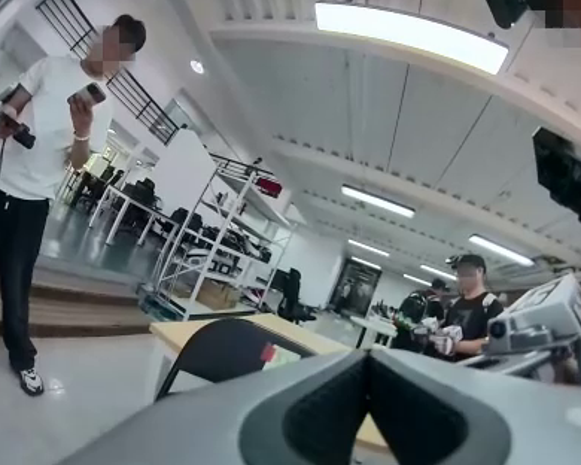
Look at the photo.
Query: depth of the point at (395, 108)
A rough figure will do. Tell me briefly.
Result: That's 1.9 m.
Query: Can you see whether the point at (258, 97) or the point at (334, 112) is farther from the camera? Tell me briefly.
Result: The point at (258, 97) is the farther one.
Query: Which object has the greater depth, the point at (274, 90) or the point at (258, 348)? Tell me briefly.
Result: The point at (274, 90), I'd say.
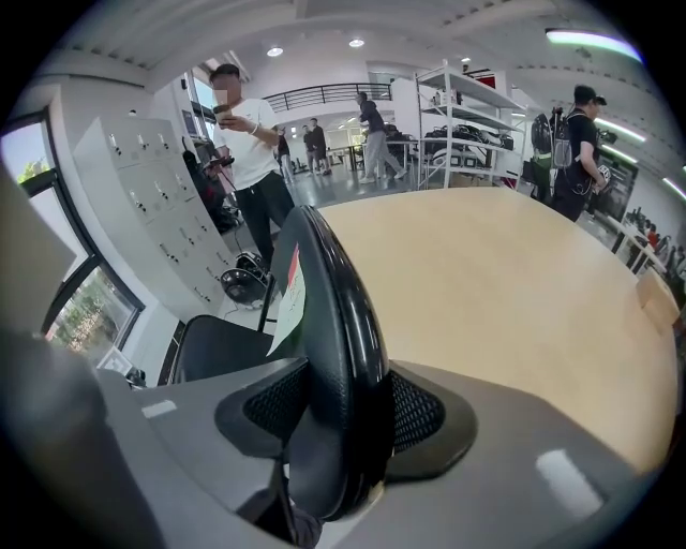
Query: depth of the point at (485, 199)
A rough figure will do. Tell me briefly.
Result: That's 0.4 m.
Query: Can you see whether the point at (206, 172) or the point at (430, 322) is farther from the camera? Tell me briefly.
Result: The point at (206, 172) is the farther one.
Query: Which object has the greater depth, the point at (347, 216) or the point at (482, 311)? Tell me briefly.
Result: The point at (347, 216), I'd say.
